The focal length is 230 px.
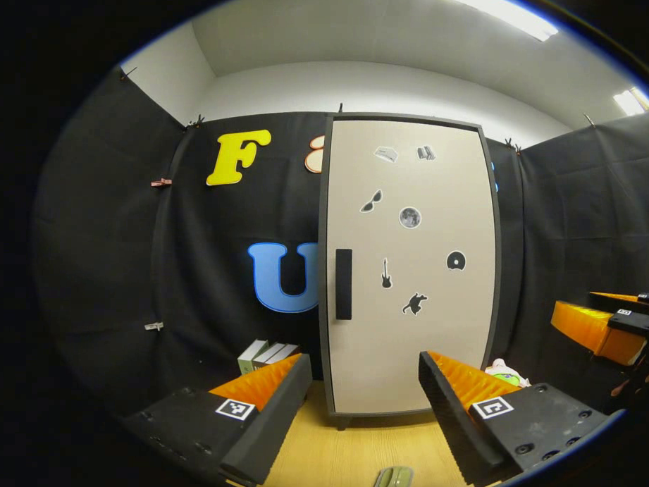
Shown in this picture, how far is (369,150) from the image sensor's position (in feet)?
1.445

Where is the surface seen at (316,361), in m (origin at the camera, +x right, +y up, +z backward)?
(-0.053, -0.566, -0.844)

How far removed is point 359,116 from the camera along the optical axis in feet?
1.483

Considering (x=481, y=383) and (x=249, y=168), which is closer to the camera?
(x=481, y=383)

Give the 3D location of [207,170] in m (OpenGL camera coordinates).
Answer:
(-0.559, 0.380, -0.905)

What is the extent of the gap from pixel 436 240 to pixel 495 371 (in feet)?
2.283

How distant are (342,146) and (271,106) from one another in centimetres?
83.2

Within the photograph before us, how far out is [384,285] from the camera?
41.6cm

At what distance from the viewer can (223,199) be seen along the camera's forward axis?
35.49 inches

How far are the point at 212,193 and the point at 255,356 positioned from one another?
2.503ft

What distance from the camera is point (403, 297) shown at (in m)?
0.408

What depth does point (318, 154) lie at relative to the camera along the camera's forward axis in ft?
3.038

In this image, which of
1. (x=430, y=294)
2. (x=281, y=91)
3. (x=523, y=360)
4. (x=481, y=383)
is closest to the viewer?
(x=481, y=383)

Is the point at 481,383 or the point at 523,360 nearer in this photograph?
the point at 481,383

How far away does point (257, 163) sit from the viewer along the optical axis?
0.918 m

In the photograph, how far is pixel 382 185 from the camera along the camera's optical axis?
0.430m

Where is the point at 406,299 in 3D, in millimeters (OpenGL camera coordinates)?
(158, -125, -407)

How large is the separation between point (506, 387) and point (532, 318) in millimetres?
1116

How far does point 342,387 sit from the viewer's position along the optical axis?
0.418 metres

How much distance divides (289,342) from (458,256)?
77.1 cm

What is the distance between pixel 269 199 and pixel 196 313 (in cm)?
65.0

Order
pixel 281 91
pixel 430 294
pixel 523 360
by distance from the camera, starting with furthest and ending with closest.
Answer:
pixel 281 91 → pixel 523 360 → pixel 430 294
